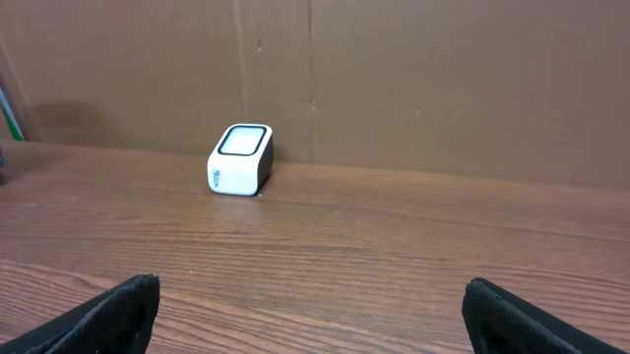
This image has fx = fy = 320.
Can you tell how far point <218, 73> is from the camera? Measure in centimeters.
Roughly 63.5 cm
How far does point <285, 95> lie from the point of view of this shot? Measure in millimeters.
Roughly 619 mm
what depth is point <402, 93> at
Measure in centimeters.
Roughly 56.3 cm
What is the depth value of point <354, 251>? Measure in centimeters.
Roughly 39.9 cm
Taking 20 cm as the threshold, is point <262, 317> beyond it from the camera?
Yep
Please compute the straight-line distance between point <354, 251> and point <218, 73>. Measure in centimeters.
Roughly 45.1 cm
